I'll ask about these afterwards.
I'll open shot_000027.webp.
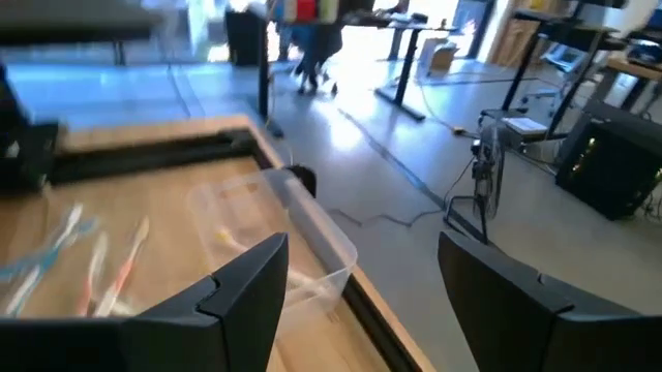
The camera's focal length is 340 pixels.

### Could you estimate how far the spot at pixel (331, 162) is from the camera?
2.34 meters from the camera.

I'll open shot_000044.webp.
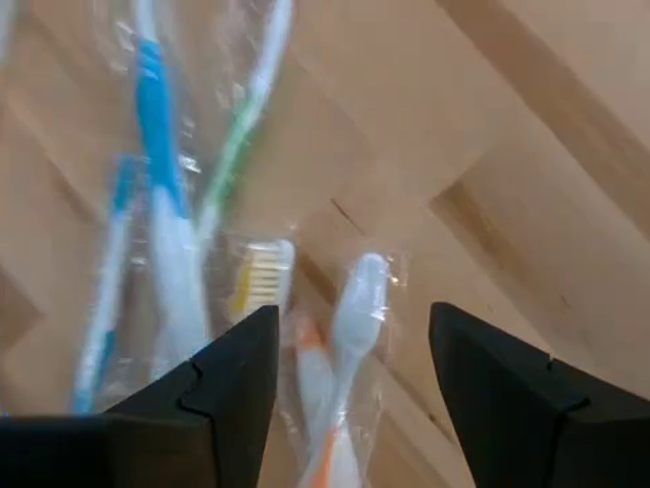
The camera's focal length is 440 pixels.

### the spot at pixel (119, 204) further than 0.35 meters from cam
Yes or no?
No.

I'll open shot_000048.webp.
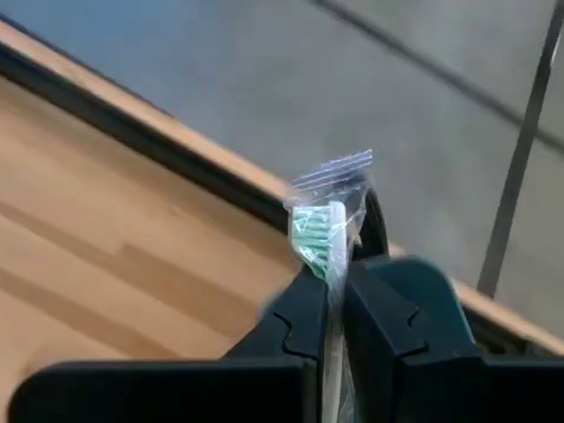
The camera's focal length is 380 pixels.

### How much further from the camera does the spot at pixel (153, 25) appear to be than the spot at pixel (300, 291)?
Around 1.32 meters deeper.

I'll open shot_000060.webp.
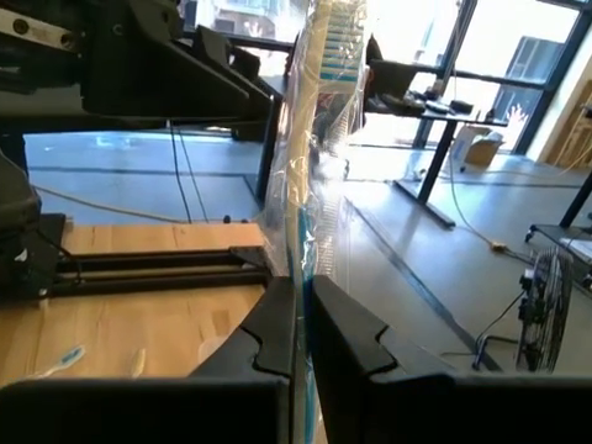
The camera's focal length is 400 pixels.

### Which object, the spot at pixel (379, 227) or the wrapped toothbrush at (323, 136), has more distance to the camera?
Probably the spot at pixel (379, 227).

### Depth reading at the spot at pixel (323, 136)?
It's 0.11 meters away.

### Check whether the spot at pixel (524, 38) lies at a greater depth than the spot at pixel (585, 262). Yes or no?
Yes.

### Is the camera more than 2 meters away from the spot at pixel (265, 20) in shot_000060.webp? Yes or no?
Yes.

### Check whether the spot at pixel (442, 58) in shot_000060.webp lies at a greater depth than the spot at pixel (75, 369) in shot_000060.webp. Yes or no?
Yes.

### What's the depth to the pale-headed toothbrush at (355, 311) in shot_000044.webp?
It's roughly 0.14 meters from the lens.

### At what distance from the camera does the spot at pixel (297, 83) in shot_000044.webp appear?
Its depth is about 0.14 meters.

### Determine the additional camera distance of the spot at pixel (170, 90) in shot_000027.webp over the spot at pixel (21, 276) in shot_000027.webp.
Around 2.56 meters deeper.

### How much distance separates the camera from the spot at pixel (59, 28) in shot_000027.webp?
Close to 0.70 meters.

